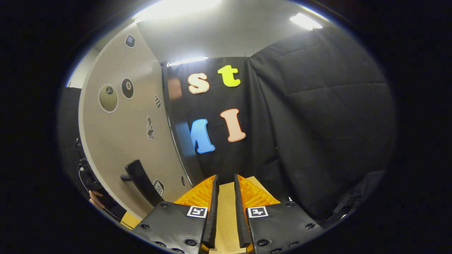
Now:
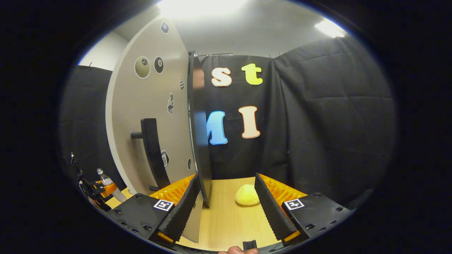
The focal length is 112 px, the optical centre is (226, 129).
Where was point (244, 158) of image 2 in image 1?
[234, 161]
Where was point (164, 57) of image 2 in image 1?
[132, 76]
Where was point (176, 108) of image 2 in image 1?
[157, 131]
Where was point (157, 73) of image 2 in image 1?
[127, 99]
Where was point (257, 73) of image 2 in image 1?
[234, 74]
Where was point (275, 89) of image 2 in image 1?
[254, 88]
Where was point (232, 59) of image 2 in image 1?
[207, 63]
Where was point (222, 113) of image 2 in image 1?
[204, 121]
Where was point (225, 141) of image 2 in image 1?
[212, 148]
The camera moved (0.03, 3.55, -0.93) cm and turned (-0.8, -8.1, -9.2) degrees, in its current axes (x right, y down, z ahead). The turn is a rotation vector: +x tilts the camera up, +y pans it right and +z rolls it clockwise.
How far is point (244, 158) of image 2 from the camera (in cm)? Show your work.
Same point in image 1: (234, 161)
Lens distortion: too large to triangulate
Estimated depth ≈ 95.7 cm
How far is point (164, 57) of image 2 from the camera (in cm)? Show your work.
Same point in image 1: (132, 76)
Lens distortion: too large to triangulate
Estimated depth ≈ 18.1 cm
